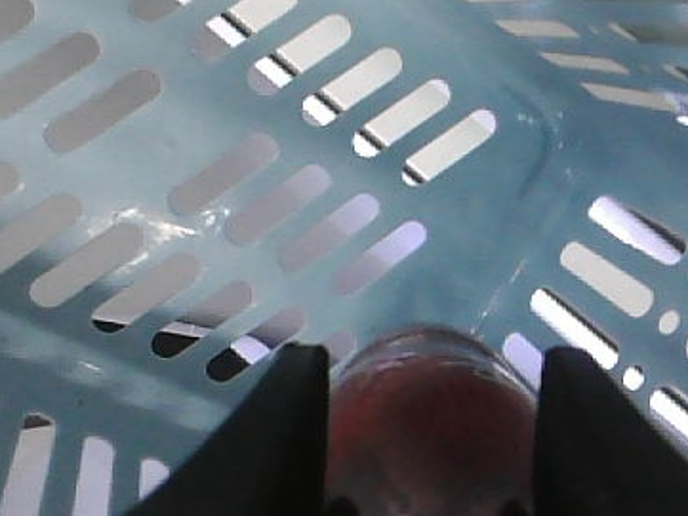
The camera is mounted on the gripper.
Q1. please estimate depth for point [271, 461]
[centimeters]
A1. I'd say 9.0 cm.

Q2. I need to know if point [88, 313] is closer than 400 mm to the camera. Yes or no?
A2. Yes

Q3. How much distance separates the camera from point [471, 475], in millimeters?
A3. Estimated at 113 mm.

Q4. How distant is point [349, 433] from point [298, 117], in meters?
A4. Around 0.175 m, point to point.

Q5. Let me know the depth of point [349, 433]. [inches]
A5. 4.7 in from the camera.

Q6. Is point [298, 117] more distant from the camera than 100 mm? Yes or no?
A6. Yes

